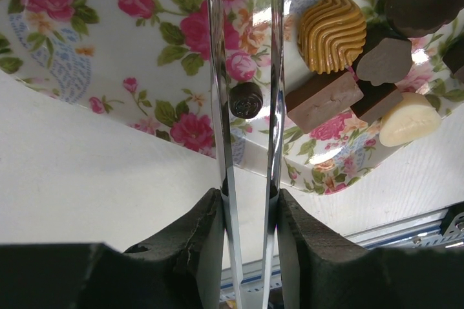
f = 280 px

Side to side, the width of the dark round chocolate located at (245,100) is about 0.7 in.
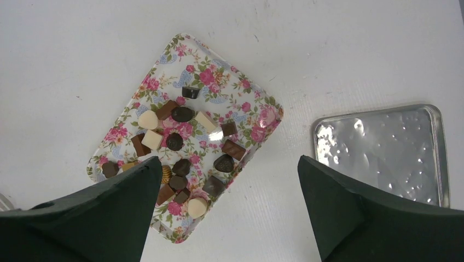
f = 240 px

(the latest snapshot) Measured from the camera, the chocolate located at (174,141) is 14.9 in away.
